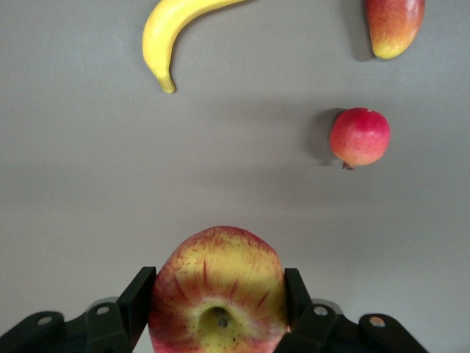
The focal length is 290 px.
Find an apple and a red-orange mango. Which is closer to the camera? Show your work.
Apple: pixel (217, 294), depth ~ 12.3 cm
Red-orange mango: pixel (394, 26), depth ~ 34.3 cm
Depths: 12.3 < 34.3
Closer: apple
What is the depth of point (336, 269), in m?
0.522
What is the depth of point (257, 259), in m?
0.131
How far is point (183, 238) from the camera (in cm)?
49.3
